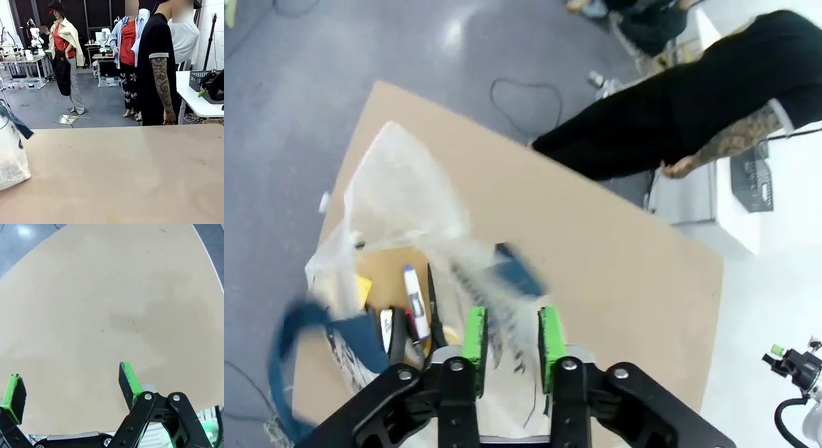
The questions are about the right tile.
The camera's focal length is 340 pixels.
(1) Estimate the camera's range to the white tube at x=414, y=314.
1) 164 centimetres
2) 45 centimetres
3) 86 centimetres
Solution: 2)
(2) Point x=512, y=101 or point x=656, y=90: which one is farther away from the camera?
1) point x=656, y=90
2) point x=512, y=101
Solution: 2)
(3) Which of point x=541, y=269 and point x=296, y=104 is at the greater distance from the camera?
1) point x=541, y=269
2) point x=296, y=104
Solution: 2)
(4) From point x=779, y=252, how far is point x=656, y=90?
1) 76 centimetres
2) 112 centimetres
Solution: 2)
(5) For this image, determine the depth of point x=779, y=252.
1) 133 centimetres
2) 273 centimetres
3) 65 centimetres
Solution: 1)
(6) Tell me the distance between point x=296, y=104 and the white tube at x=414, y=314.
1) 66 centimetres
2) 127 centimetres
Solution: 2)
